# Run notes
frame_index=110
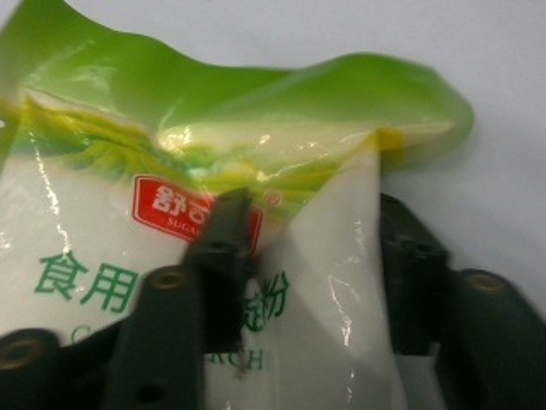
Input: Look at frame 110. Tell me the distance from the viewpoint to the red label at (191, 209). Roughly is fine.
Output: Somewhere near 0.09 m.
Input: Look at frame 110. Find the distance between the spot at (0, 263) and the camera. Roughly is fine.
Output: Roughly 0.08 m.
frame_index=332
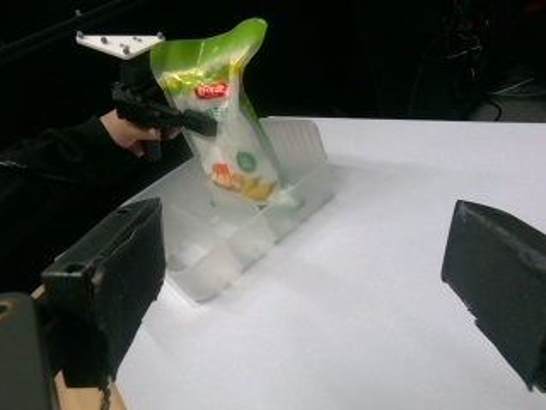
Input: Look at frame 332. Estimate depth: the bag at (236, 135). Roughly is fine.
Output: Roughly 0.39 m.
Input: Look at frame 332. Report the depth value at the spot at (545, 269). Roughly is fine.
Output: 0.07 m, roughly.
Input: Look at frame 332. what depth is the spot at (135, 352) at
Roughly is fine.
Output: Approximately 0.36 m.
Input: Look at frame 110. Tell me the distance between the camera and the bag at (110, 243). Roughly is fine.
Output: Around 0.08 m.
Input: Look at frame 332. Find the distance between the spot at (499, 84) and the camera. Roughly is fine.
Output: The depth is 1.92 m.
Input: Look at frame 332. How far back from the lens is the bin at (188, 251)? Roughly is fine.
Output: Somewhere near 0.48 m.
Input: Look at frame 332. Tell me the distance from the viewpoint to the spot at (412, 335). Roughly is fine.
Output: Roughly 0.27 m from the viewpoint.
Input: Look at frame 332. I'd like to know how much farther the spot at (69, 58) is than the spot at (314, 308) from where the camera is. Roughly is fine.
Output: Estimated 0.78 m.
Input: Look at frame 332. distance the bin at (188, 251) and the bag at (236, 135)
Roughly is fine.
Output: Best guess: 0.18 m.
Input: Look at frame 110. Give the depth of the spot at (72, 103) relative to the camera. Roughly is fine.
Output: Maybe 0.10 m.
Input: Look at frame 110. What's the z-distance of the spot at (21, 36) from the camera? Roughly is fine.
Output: That's 0.10 m.
